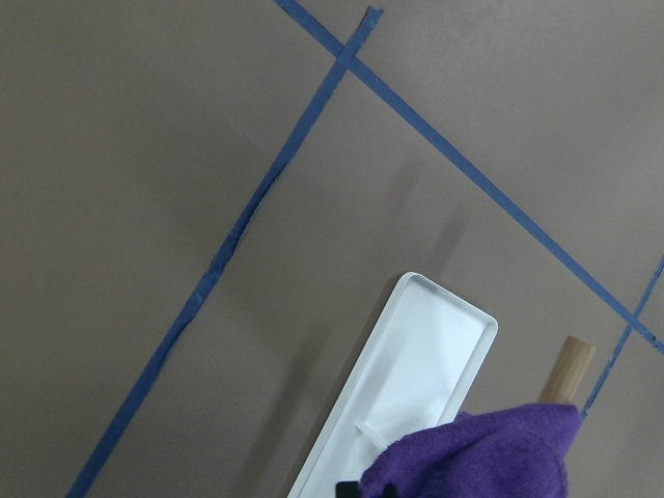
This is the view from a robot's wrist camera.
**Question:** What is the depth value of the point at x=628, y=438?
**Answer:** 53.2 centimetres

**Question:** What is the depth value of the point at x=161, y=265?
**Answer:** 29.0 centimetres

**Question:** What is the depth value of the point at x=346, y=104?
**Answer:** 32.2 centimetres

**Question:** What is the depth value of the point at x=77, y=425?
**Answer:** 28.4 centimetres

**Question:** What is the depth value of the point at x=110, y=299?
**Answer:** 28.1 centimetres

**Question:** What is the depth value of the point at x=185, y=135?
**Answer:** 28.3 centimetres

